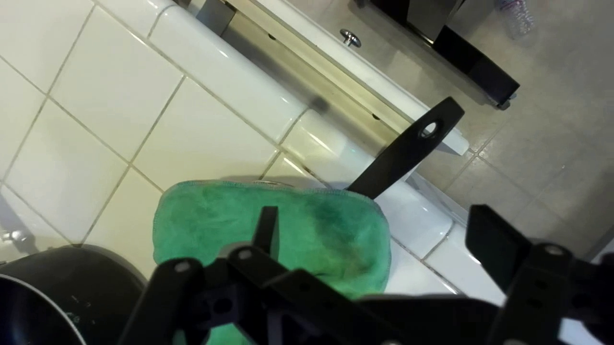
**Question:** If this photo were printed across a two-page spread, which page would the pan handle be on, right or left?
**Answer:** right

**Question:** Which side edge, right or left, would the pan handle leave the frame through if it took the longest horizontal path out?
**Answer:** left

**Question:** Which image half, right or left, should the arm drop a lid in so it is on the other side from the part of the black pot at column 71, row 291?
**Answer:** right

